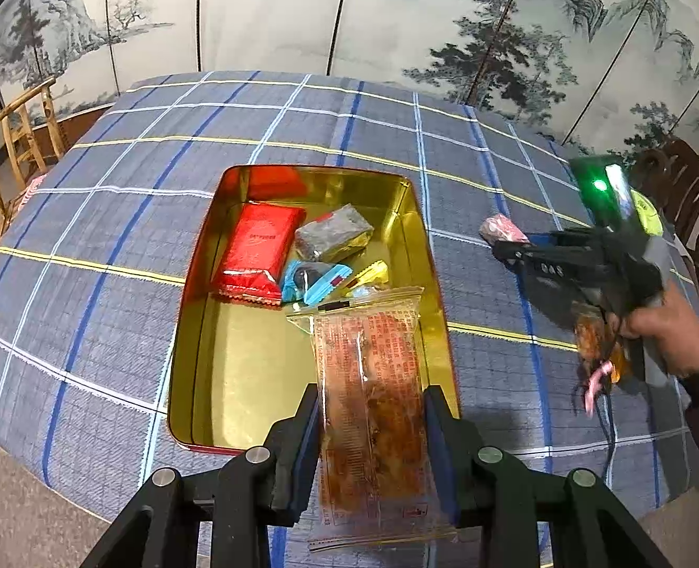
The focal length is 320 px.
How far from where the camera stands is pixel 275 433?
0.085m

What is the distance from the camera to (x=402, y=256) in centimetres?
29.3

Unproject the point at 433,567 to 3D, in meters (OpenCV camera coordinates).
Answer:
(0.054, 0.196, 0.154)

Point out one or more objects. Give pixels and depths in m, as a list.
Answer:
- grey foil packet (332,231): 0.268 m
- blue-wrapped sweet (318,278): 0.238 m
- checked tablecloth (114,217): 0.285 m
- gold tin (426,266): 0.244 m
- orange packet (589,340): 0.263 m
- red packet (258,240): 0.268 m

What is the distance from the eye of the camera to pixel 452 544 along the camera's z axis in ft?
0.541

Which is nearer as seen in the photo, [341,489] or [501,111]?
[341,489]

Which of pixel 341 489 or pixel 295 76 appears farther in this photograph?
pixel 295 76

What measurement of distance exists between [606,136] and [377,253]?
1.410m

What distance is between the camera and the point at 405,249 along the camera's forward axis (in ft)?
0.960

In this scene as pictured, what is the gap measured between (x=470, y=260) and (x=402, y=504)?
10.43 inches

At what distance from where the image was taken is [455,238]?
32.7cm

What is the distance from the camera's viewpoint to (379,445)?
0.319 ft

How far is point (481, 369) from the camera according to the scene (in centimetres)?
24.7

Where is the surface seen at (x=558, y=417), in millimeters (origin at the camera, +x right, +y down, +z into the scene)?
(188, 118, 228)

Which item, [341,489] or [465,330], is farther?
[465,330]

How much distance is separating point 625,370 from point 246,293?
0.397 metres

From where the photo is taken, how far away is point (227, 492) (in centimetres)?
6.0

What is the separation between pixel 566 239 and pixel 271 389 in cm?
31.3
